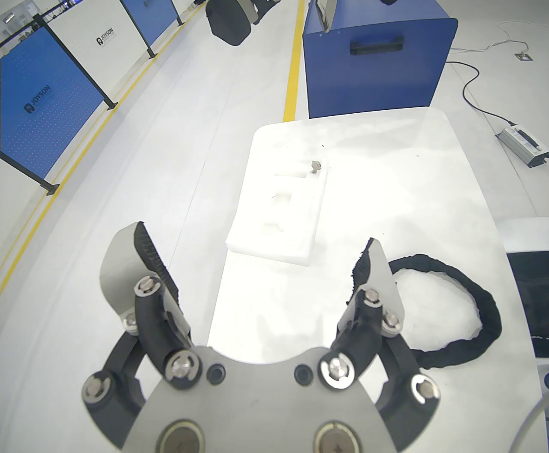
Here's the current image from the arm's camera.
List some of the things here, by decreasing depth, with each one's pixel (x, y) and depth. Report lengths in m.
blue barrier panel: [152, 17]; 3.331 m
white barrier panel: [100, 34]; 2.583 m
blue metal cabinet: [375, 55]; 0.562 m
white foam tray: [276, 218]; 0.503 m
black fabric ring: [459, 351]; 0.309 m
small metal part: [391, 325]; 0.079 m
small metal part: [423, 388]; 0.060 m
small metal part: [181, 436]; 0.047 m
small metal part: [332, 437]; 0.046 m

